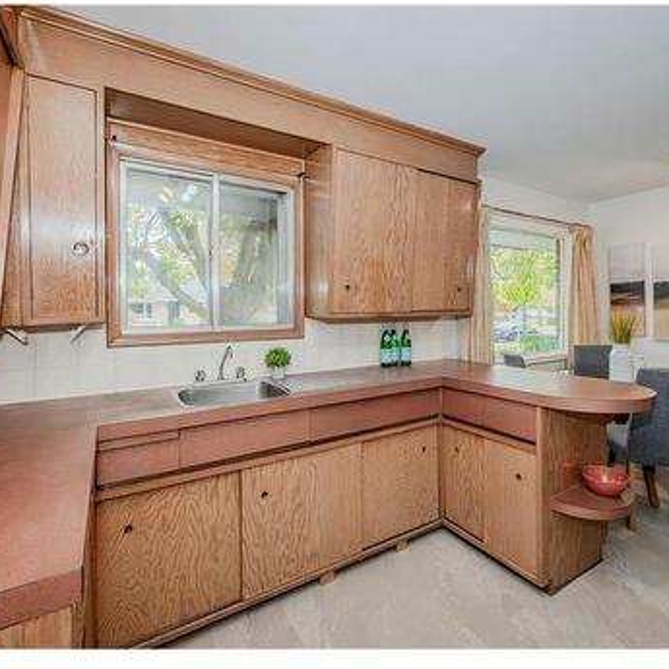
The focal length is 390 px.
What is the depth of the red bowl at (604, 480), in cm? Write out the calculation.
Opposite edges: (581, 478), (629, 481)
Physical size ≈ 22.0 cm
Size in pixels = sqrt((629 - 581)^2 + (481 - 478)^2) = 48 px
Distance = focal length * physical size / size in pixels = 390 * 22.0 / 48 = 178.8 cm
